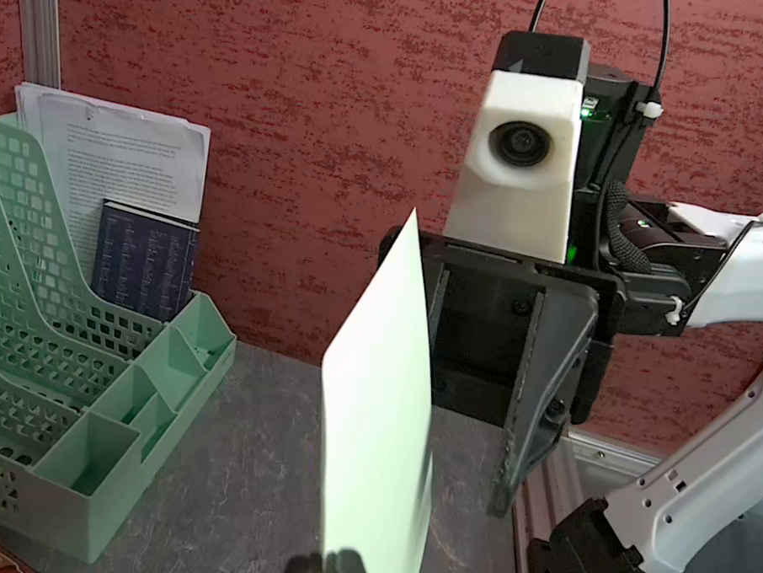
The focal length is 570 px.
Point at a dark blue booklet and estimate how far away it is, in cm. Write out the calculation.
Pixel: (146, 247)
Edges: (132, 310), (155, 212)
Size in the image = √((155 - 132)² + (310 - 212)²) = 101 px
Physical size ≈ 12.8 cm
Distance = focal length × physical size / size in the image = 570 × 12.8 / 101 = 72.2 cm
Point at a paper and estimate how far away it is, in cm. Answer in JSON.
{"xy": [376, 359], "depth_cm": 11.7}
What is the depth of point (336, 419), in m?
0.10
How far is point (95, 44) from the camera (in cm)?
75.2
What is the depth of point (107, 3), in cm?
72.7
